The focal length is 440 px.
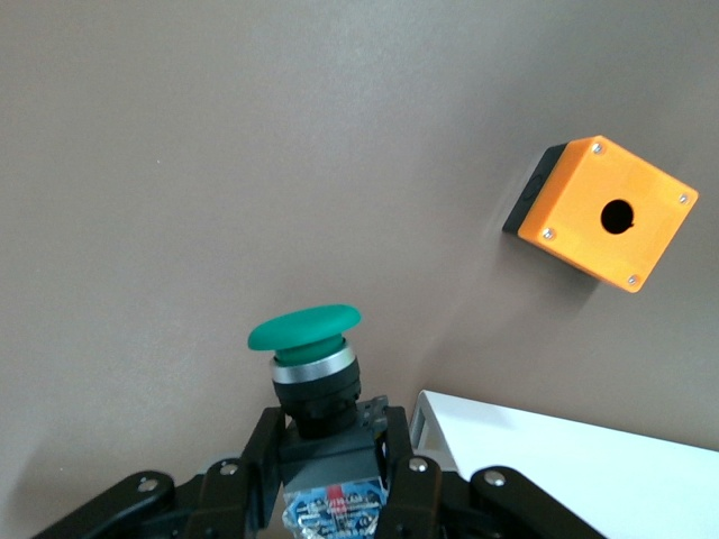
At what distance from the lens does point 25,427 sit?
1.135 ft

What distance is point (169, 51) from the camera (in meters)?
0.299

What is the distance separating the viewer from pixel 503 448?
0.272 m

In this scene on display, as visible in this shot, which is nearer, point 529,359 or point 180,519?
point 180,519

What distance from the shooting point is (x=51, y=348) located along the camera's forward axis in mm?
335

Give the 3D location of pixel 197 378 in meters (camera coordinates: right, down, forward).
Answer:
(-0.130, 0.085, 0.343)

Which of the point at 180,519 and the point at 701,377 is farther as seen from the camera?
the point at 701,377

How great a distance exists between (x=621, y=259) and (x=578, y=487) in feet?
0.454

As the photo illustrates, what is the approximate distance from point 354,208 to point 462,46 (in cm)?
13.6

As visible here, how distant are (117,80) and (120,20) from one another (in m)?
0.039

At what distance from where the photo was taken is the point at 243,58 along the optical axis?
0.301 metres

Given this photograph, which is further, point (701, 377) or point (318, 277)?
point (701, 377)

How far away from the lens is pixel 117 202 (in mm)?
317

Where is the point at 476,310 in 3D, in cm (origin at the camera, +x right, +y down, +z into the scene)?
(8.9, 3.0, 33.7)

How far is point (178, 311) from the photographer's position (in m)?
0.332

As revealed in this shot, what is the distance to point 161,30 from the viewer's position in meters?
0.296

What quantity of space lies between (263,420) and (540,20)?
1.036 ft
